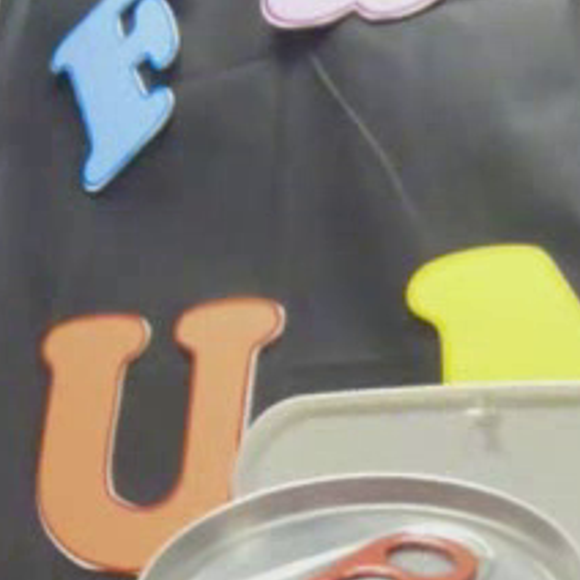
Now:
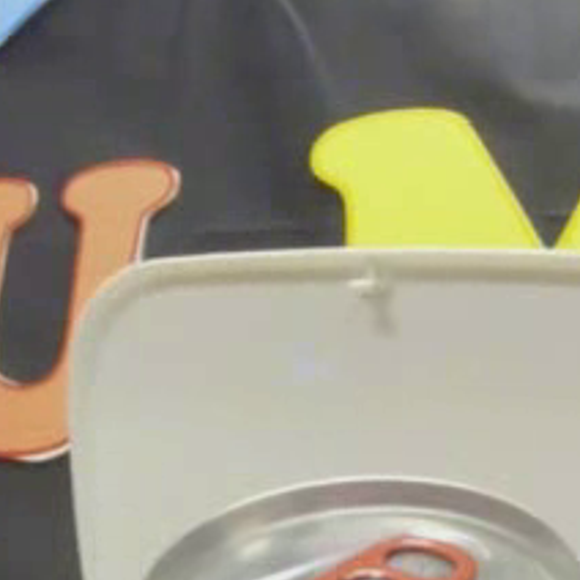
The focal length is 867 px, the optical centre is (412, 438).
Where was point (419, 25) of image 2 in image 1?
[498, 163]
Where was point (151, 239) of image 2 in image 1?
[261, 371]
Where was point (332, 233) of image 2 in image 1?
[430, 366]
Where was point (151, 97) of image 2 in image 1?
[254, 236]
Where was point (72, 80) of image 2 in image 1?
[178, 219]
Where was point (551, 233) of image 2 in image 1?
out of view
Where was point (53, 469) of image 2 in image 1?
out of view
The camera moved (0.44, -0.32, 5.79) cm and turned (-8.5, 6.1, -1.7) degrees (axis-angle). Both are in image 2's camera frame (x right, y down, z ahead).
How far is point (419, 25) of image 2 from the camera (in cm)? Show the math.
Same point in image 1: (498, 163)
Lens distortion: too large to triangulate
Depth by eye ≈ 60.2 cm
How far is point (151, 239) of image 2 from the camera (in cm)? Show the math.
Same point in image 1: (261, 371)
Lens distortion: too large to triangulate
Depth by eye ≈ 68.7 cm
